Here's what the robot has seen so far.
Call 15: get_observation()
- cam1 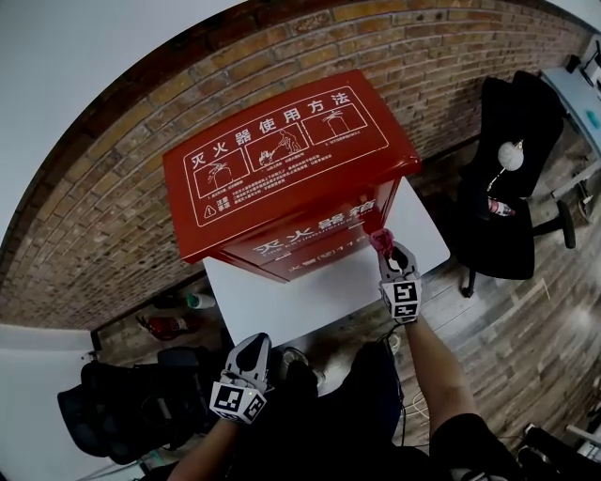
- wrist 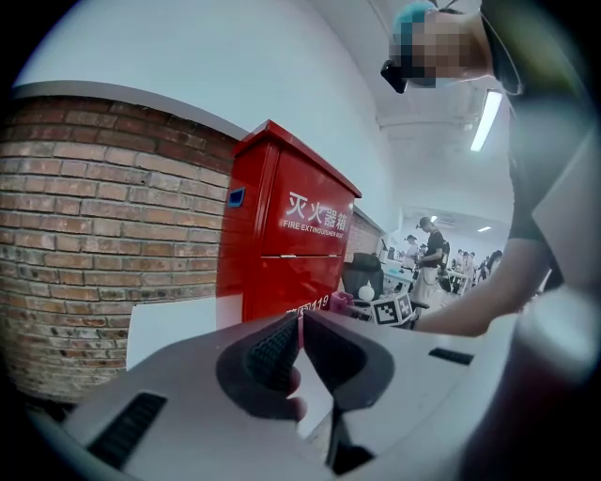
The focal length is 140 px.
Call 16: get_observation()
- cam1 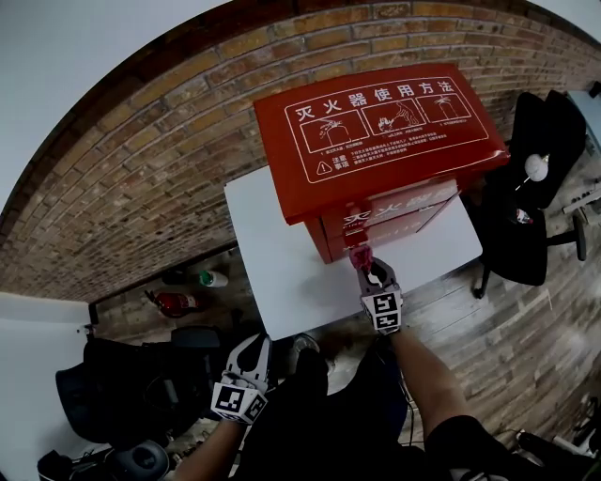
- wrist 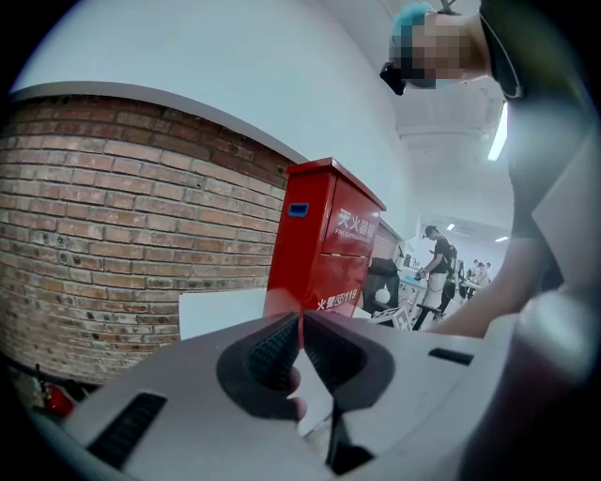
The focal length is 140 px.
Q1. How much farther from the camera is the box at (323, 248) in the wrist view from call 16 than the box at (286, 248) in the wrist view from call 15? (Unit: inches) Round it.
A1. 3 inches

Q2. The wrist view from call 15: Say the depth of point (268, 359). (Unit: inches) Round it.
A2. Approximately 3 inches

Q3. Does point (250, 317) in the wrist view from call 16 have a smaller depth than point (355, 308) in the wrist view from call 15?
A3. Nope

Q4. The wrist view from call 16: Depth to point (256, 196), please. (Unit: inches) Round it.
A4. Approximately 25 inches

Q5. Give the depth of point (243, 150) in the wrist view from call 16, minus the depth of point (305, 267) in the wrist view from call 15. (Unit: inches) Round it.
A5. 8 inches

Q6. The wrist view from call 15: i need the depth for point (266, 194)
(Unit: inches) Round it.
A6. Approximately 9 inches

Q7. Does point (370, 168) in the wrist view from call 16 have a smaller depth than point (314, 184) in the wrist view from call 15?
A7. Nope

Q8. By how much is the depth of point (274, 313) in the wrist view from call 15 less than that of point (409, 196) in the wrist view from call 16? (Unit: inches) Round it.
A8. 87 inches

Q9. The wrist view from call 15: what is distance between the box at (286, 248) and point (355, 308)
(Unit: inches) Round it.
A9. Approximately 11 inches

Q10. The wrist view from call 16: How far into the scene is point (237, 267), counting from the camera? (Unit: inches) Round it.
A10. Approximately 25 inches

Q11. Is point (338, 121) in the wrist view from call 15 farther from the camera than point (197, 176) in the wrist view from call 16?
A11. Yep

